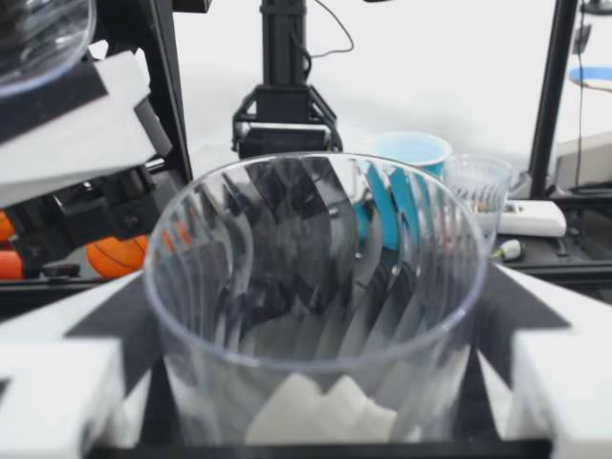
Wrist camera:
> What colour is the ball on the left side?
The ball is orange.
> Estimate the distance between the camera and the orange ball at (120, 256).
0.625 m
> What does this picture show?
A clear ridged cup sits close to the camera between the gripper's jaws, with black robot equipment, other cups and an orange ball behind it.
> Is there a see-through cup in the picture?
Yes, there is a see-through cup in the picture.
